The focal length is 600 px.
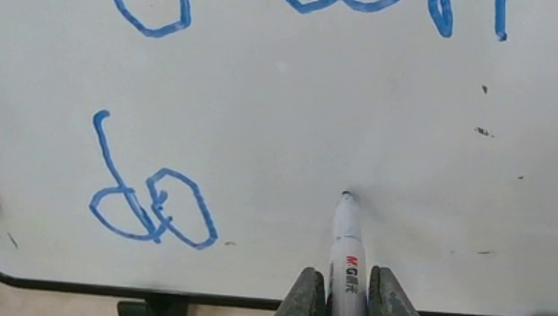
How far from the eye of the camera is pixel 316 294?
0.390ft

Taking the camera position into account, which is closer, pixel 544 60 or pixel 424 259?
pixel 544 60

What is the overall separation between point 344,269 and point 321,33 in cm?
6.8

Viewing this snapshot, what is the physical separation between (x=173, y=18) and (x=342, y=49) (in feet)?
0.16

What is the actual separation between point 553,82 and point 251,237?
0.11 meters

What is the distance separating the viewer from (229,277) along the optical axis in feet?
0.75

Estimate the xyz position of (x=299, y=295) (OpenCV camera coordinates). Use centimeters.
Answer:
(0.4, 2.7, 11.7)

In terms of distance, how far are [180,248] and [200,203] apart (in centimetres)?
2.5

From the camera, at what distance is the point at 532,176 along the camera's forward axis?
0.17m

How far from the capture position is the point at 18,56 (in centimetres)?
20.1

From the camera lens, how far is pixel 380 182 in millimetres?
187

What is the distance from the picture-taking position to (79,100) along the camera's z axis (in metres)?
0.20

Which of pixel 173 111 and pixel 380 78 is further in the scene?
pixel 173 111

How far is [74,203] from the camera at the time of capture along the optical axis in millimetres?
231

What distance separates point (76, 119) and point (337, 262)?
11.0 centimetres

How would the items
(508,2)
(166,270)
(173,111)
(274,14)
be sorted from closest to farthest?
(508,2), (274,14), (173,111), (166,270)

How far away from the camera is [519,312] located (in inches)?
7.83

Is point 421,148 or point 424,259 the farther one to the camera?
point 424,259

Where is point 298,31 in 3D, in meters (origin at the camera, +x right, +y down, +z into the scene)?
(0.006, -0.035, 0.169)

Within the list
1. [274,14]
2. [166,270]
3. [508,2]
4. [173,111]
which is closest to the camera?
[508,2]

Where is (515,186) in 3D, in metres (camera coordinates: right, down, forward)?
(0.072, 0.008, 0.174)

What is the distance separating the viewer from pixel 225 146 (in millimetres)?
197

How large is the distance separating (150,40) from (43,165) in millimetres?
71
